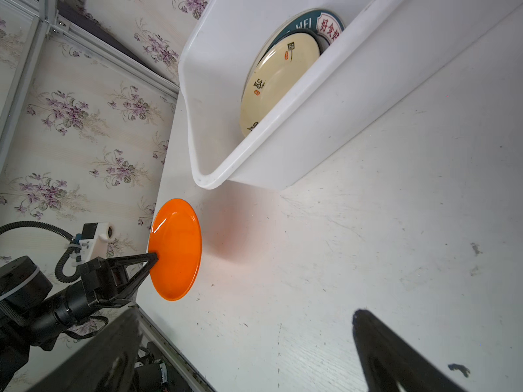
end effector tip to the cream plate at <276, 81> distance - 13 inches
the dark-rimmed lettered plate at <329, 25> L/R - right
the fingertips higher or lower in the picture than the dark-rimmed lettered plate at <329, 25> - lower
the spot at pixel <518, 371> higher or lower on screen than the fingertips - lower
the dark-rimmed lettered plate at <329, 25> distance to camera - 11 inches
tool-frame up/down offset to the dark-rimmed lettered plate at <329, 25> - up 6 inches
